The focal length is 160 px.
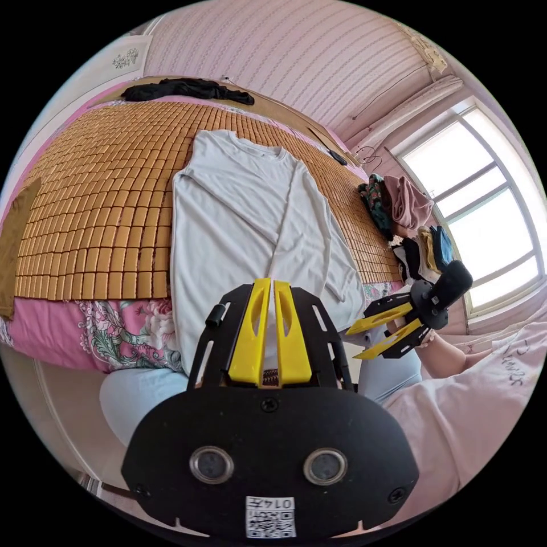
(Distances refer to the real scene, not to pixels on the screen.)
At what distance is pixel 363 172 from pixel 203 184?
1645 mm

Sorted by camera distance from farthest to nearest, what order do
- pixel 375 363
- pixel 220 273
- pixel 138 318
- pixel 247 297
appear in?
1. pixel 375 363
2. pixel 220 273
3. pixel 138 318
4. pixel 247 297

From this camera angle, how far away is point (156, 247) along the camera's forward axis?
225mm

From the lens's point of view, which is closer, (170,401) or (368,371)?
(170,401)

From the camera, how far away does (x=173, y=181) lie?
254mm

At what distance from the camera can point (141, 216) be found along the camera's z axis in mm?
220

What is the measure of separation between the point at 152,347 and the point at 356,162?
73.22 inches

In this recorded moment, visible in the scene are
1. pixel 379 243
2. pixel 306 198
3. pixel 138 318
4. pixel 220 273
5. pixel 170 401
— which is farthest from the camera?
pixel 379 243

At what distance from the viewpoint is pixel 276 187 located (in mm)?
432

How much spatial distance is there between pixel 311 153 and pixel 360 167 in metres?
0.93

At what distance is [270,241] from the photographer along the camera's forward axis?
1.148 feet

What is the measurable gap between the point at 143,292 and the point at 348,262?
0.53 m

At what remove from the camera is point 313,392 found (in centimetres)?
4.9

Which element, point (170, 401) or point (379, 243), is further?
point (379, 243)

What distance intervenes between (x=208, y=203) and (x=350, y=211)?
630mm

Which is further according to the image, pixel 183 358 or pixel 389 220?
pixel 389 220

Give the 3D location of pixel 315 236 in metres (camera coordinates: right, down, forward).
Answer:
(0.114, -0.120, 0.435)

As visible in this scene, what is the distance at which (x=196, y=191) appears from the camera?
290 millimetres

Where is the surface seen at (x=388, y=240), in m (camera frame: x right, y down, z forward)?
(0.691, -0.236, 0.820)

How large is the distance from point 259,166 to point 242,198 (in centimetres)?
19.0

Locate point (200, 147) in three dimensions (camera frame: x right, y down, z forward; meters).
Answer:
(-0.208, -0.363, 0.326)

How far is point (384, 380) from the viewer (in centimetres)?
33.2

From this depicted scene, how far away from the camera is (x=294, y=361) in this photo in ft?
0.22
